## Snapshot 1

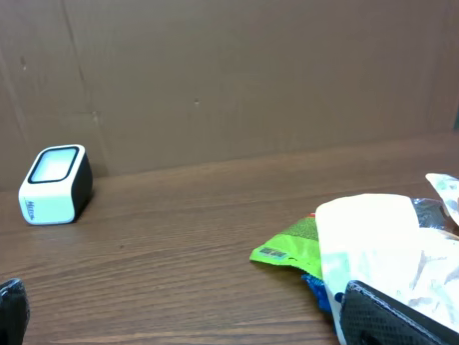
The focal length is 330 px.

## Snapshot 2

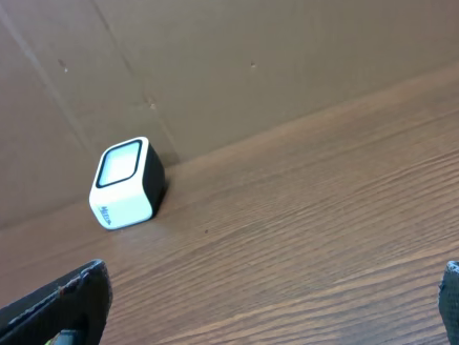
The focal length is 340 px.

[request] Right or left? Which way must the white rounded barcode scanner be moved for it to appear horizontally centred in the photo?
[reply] right
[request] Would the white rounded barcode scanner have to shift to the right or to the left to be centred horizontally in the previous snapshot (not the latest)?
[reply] right
